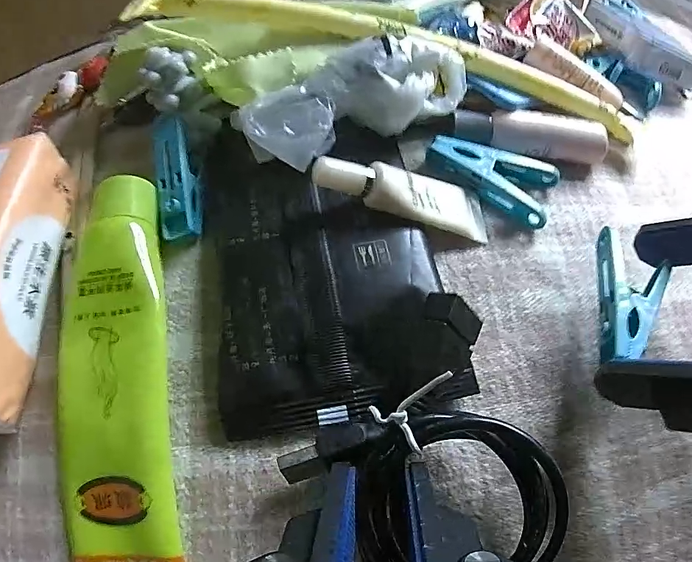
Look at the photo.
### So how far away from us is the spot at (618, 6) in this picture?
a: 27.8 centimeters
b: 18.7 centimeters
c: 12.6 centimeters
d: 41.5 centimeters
a: 27.8 centimeters

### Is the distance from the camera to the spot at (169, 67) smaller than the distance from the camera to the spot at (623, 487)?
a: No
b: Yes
a: No

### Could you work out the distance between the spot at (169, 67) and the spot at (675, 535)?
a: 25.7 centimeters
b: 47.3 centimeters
a: 25.7 centimeters

